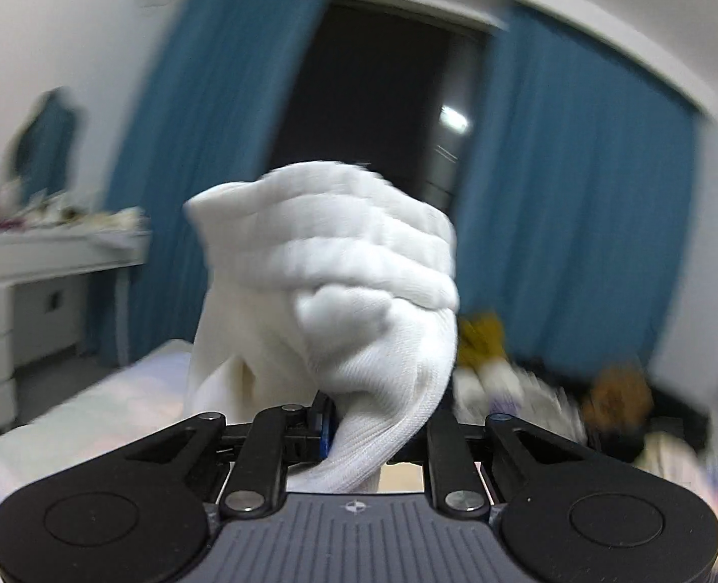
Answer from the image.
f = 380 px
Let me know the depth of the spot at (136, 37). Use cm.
141.8cm
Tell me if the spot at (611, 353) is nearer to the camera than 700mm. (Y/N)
N
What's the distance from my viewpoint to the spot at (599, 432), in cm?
123.8cm
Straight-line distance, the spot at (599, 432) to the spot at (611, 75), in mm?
1776mm
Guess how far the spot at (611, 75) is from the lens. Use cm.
143.4cm
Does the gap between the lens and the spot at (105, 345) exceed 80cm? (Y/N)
Y
